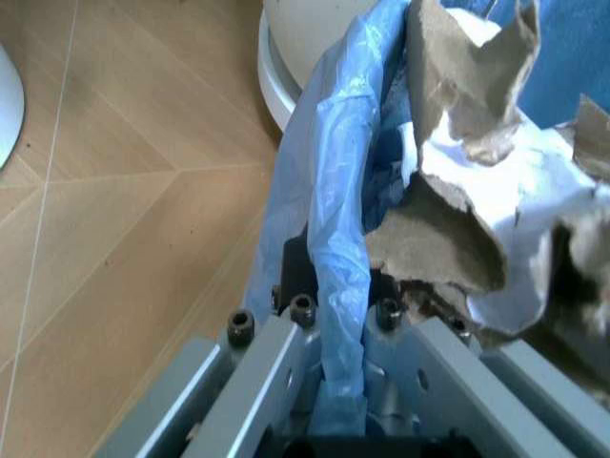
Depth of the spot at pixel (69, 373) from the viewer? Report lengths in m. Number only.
0.396
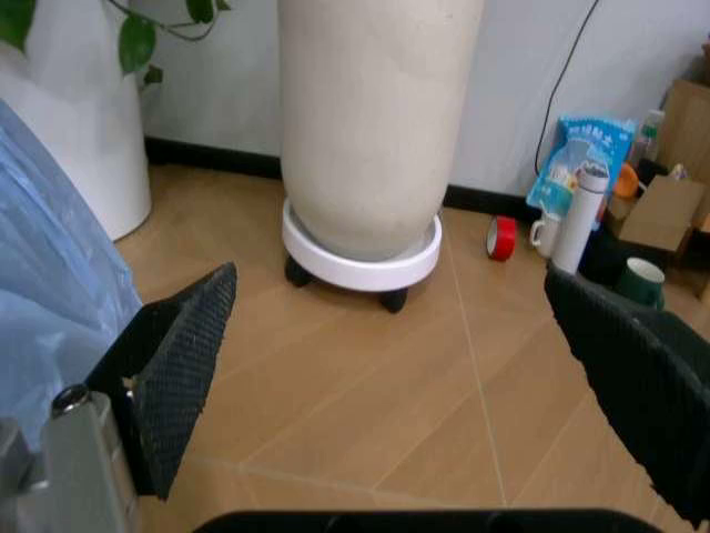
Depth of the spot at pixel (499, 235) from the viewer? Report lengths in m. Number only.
0.967
